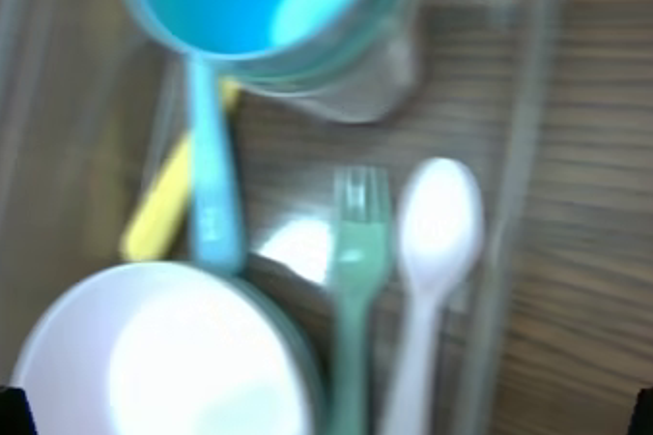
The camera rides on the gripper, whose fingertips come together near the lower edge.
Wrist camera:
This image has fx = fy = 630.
[request] I wonder which is closer to the gripper fingertips, the container seen at column 70, row 130 or the white spoon.
[reply] the white spoon
[request] For the teal fork, what's the left/right correction for the gripper, in cm?
[reply] 1.7 cm to the right
[request] Would the gripper still be short of the teal fork after advancing 7.5 cm in the direction it points?
[reply] yes
